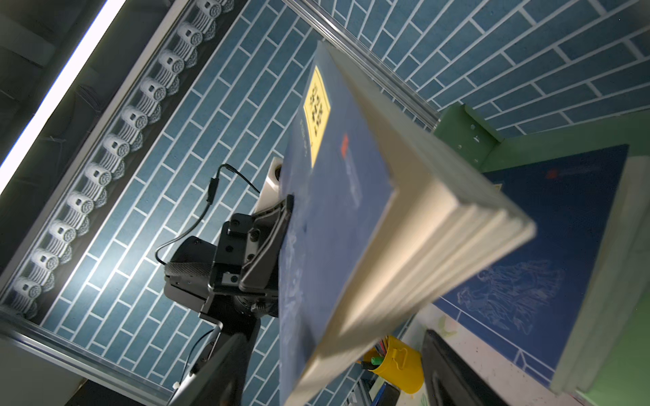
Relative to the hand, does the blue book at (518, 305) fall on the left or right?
To grasp the blue book at (518, 305), the jaws have to slide right.
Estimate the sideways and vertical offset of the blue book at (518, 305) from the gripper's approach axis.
The alignment correction needed for the blue book at (518, 305) in the gripper frame is 5.0 inches right and 1.3 inches down.
